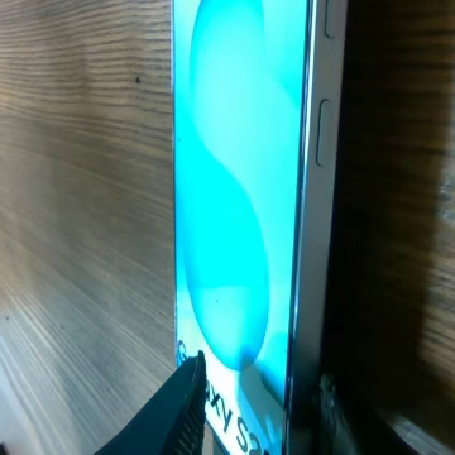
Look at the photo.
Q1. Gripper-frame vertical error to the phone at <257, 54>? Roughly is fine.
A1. Up by 3 inches

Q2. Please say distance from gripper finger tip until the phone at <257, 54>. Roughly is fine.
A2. Approx. 3 inches

